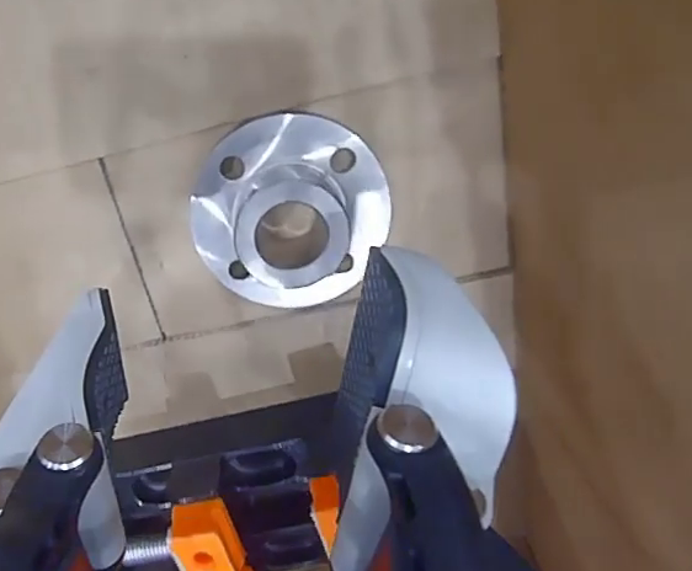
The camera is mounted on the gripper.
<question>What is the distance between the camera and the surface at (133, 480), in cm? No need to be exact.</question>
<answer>19</answer>
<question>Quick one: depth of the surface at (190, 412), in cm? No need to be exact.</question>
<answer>20</answer>
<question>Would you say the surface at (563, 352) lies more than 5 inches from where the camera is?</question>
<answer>yes</answer>
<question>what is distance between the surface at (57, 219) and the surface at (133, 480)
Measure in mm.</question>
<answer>89</answer>
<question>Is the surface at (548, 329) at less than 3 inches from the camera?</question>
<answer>no</answer>
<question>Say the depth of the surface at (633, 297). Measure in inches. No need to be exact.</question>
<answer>5</answer>
